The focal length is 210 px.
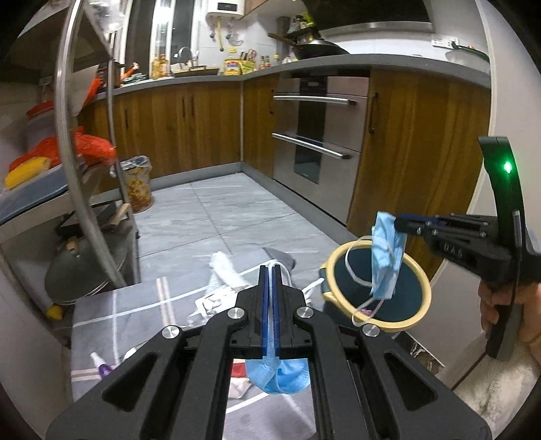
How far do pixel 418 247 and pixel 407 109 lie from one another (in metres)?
0.445

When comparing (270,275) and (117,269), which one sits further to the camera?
(117,269)

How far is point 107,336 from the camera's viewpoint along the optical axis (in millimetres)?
265

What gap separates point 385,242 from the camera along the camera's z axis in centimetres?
20.1

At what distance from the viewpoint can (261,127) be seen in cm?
125.5

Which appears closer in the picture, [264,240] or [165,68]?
[264,240]

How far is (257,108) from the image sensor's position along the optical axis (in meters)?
1.227

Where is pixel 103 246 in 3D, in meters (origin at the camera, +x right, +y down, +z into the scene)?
(-0.358, 0.054, 0.346)

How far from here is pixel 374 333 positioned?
6.2 cm

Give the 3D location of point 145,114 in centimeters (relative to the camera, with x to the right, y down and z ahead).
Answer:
(-82.8, -71.7, 108.8)

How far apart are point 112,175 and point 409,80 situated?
147.3 centimetres

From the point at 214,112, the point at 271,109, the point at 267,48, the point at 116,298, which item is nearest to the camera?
the point at 116,298

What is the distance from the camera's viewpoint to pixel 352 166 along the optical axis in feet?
2.409

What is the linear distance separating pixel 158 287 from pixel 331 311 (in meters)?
0.370

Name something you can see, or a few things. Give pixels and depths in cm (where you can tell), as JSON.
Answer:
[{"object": "grey checked mat", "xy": [118, 311], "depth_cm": 32.1}, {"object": "oven", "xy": [314, 129], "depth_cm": 85.3}, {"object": "small purple-capped tube", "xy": [101, 364]}, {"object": "round bin", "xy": [411, 288], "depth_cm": 41.4}, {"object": "metal shelf rack", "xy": [68, 135]}, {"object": "blue face mask", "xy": [277, 376]}]

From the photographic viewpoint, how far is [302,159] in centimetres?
99.7

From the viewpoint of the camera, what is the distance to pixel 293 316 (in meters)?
0.079

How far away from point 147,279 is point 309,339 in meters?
0.815
